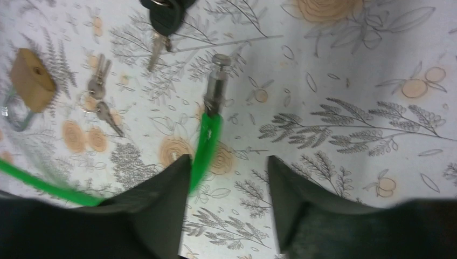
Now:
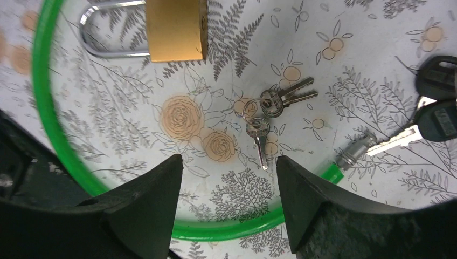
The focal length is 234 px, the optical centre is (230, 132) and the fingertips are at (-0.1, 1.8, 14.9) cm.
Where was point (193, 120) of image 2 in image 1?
[78, 133]
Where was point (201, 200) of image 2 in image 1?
[114, 185]
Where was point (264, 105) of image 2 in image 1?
[93, 94]
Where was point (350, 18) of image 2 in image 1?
out of view
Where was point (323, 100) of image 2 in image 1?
[115, 63]
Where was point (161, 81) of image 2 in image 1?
[53, 121]
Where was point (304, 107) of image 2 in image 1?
[111, 76]
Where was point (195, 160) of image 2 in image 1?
[94, 159]
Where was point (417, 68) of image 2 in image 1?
out of view
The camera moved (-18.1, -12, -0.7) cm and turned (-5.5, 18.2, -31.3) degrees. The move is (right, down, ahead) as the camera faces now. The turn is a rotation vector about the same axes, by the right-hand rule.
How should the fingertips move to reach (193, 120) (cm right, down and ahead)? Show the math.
In image 1: (78, 133)
Lens distortion: small
With the camera's turn undone = (78, 133) rotated by (5.5, -18.2, 31.3) degrees = (-23, -24)
Shift in x = -23 - 193 = -216 px
Pixels from centre = -23 - 230 = -253 px
Depth = (focal length * move right - pixels from centre * move ahead) / shift = (234 * (-18.1) - (-253) * (-0.7)) / (-216) = (-4235.4 - 177.1) / (-216) = -4412.5 / (-216) = 20.4 cm
Right of the camera = (x - centre x) * depth / focal length = (193 - 230) * 20.4 / 234 = -3.2 cm
Down from the camera = (y - centre y) * depth / focal length = (120 - 132) * 20.4 / 234 = -1.0 cm
Offset = (right, down, depth) - fingertips = (-3.2, -1.0, 20.4) - (-0.1, 1.8, 14.9) = (-3.1, -2.8, 5.5) cm
Would the fingertips close on that exact spot? no
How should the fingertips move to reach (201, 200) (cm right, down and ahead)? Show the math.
In image 1: (114, 185)
Lens distortion: small
With the camera's turn undone = (114, 185) rotated by (5.5, -18.2, 31.3) degrees = (-4, 65)
Shift in x = -4 - 201 = -205 px
Pixels from centre = -4 - 230 = -234 px
Depth = (focal length * move right - pixels from centre * move ahead) / shift = (234 * (-18.1) - (-234) * (-0.7)) / (-205) = (-4235.4 - 163.8) / (-205) = -4399.2 / (-205) = 21.5 cm
Right of the camera = (x - centre x) * depth / focal length = (201 - 230) * 21.5 / 234 = -2.7 cm
Down from the camera = (y - centre y) * depth / focal length = (200 - 132) * 21.5 / 234 = 6.2 cm
Offset = (right, down, depth) - fingertips = (-2.7, 6.2, 21.5) - (-0.1, 1.8, 14.9) = (-2.6, 4.4, 6.6) cm
Would the fingertips close on that exact spot? no
